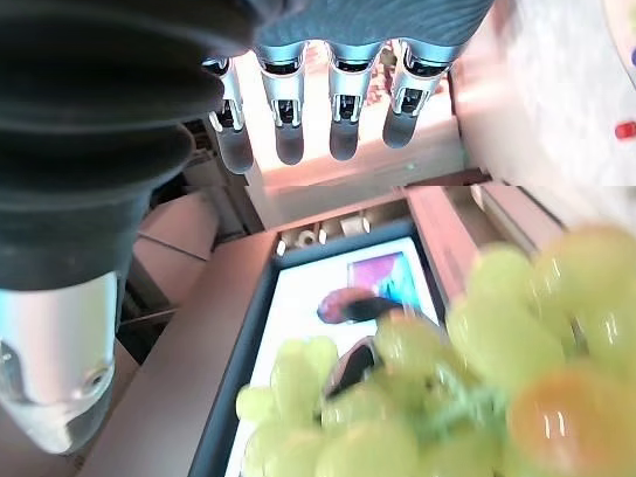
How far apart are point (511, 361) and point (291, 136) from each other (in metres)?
0.142

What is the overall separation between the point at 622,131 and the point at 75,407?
76.0cm

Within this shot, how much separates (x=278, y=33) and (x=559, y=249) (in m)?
0.081

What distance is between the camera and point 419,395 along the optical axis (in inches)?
3.76

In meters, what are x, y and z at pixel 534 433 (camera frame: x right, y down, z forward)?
(0.038, 0.034, 0.064)

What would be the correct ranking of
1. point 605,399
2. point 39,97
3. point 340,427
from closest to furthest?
1. point 39,97
2. point 605,399
3. point 340,427

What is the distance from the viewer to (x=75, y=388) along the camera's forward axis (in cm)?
6.1

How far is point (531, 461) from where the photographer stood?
6.3cm

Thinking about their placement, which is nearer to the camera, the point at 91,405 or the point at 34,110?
the point at 34,110

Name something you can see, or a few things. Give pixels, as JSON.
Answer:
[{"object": "grapes", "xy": [477, 385]}]

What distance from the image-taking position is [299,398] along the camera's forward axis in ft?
0.449

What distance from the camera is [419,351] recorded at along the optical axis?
0.381 feet

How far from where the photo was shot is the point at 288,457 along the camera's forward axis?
0.111 metres

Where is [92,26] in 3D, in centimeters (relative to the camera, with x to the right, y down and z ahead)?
(-2.3, -2.2, 3.9)

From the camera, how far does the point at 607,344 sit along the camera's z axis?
6.7 centimetres

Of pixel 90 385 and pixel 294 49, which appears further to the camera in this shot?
pixel 294 49

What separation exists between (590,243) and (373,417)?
6.0 cm

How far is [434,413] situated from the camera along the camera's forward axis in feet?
0.306
